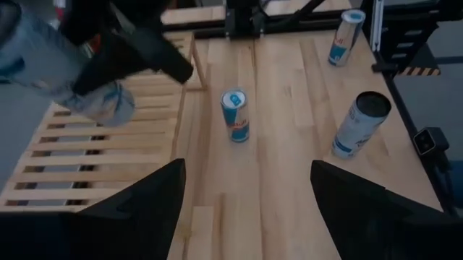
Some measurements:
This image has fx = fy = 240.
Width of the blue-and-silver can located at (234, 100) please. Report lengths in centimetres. 5 cm.
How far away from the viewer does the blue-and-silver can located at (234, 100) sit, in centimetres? 45 cm.
